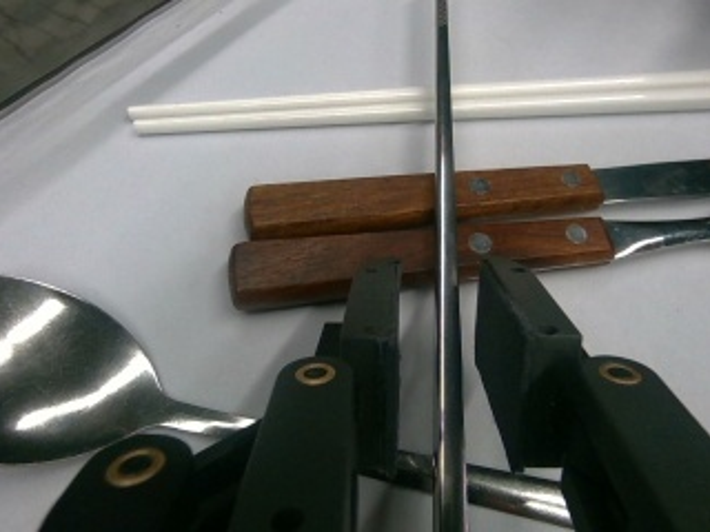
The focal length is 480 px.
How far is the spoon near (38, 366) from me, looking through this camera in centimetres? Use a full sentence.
As far as I can tell, the spoon near (38, 366) is 10.2 cm from the camera.
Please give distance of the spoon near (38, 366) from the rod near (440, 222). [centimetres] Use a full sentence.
The estimated distance from the rod near (440, 222) to the spoon near (38, 366) is 9.3 cm.
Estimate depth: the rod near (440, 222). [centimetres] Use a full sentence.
The distance between the camera and the rod near (440, 222) comes out to 12.1 cm.
